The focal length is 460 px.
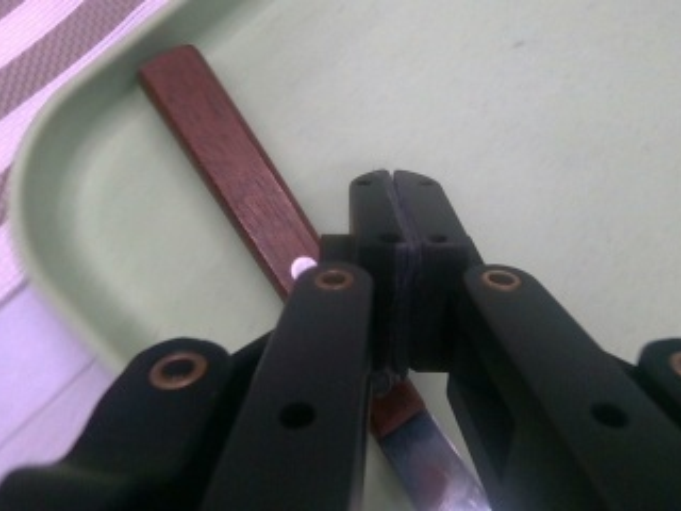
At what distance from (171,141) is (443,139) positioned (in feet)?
0.219

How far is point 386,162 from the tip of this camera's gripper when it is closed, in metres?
0.019

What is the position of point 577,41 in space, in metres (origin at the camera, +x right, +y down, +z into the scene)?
(0.062, -0.056, 0.117)

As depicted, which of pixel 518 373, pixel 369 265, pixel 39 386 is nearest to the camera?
pixel 518 373

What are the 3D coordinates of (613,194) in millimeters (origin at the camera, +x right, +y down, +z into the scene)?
(69, -15, 113)

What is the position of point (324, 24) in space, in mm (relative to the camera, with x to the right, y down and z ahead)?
(-4, -59, 119)

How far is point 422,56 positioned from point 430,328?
7.1 centimetres

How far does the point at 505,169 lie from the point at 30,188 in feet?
0.361

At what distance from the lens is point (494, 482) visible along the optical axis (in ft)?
0.230

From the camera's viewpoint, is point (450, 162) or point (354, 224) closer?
point (354, 224)

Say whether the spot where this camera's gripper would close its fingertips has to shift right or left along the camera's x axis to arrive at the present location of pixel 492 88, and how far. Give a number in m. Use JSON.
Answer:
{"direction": "right", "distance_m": 0.029}

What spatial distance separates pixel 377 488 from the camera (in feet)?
0.335

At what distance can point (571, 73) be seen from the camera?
0.116m

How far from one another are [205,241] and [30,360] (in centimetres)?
4.7

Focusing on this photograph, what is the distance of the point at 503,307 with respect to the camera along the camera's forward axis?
0.071 metres

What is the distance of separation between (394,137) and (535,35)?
4.6 cm

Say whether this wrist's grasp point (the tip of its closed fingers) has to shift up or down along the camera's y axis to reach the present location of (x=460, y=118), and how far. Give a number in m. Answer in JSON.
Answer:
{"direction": "up", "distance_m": 0.030}

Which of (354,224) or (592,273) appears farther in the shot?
(592,273)

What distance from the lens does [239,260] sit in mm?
109

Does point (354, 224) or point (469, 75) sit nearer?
point (354, 224)

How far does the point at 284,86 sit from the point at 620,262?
9.4 cm

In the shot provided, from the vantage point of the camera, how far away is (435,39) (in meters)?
0.117

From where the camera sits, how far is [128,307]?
0.107m

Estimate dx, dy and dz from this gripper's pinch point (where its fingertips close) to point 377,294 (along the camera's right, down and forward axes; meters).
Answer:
(-0.002, 0.012, -0.023)

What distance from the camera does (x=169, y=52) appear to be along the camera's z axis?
11.2cm

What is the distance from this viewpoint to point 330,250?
0.089m

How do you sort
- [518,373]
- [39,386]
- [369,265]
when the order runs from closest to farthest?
[518,373] → [369,265] → [39,386]
